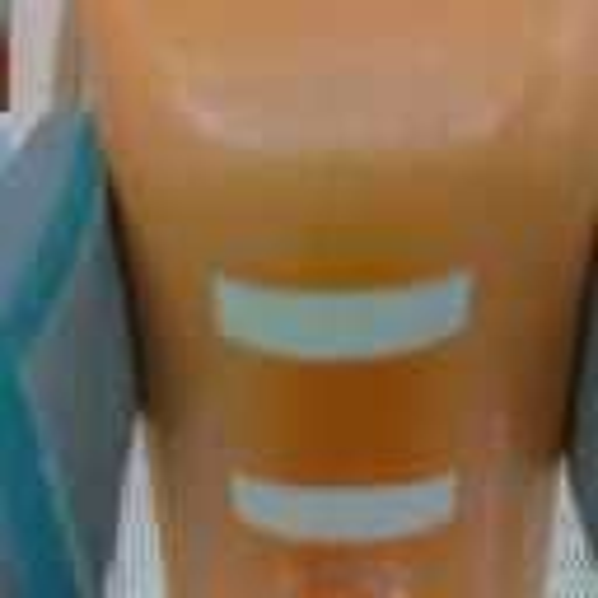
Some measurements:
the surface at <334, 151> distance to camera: 5.2 centimeters.
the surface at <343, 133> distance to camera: 5.2 centimeters.
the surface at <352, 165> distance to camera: 5.2 centimeters.
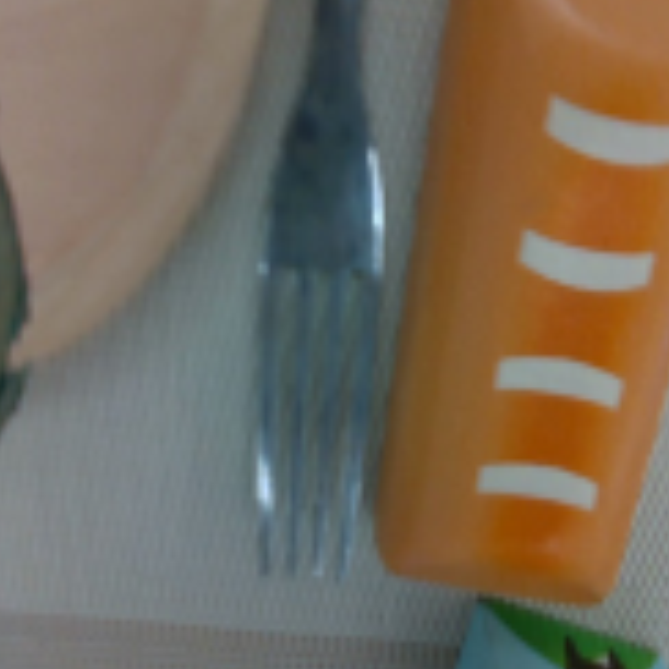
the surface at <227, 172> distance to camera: 14.9 centimeters.
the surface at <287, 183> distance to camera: 14.6 centimeters.
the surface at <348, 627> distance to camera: 17.9 centimeters.
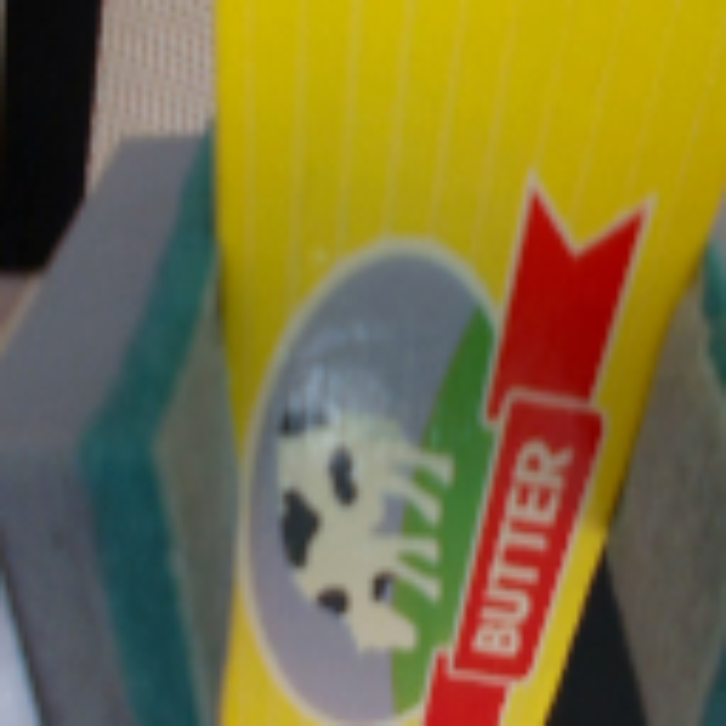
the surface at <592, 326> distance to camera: 7.4 centimeters.
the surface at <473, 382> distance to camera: 7.7 centimeters.
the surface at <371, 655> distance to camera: 9.3 centimeters.
